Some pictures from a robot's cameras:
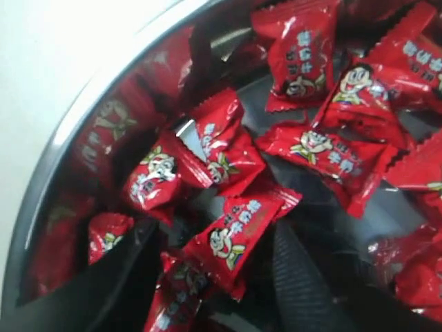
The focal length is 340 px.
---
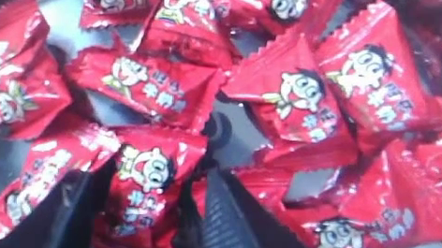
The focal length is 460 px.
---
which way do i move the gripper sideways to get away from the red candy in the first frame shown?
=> left
